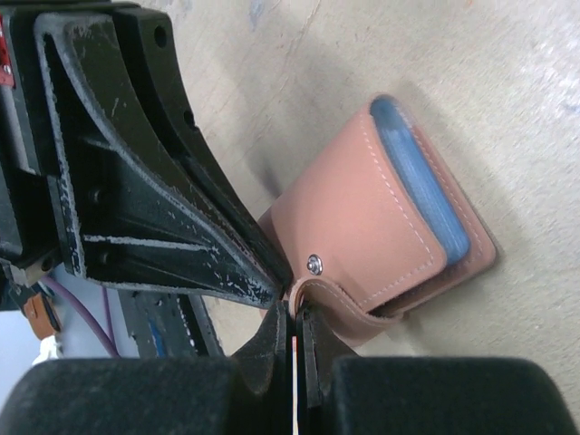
Say the depth of the point at <63, 253>. Give it in centimetres. Format: JSON
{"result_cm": 15.9}

So how far away from us is the point at <14, 264> in this picture? Give it in centimetres. Format: JSON
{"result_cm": 14.6}

Please tell me the depth of the point at <401, 281> as seen from the camera. Give it in centimetres. Format: JSON
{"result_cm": 12.6}

What's the z-distance of the point at <260, 193> from the camera? Give it in centimetres. Format: JSON
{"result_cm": 23.4}

what is distance of the point at <308, 62> to the camera
Give it in centimetres. Format: JSON
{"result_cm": 19.9}

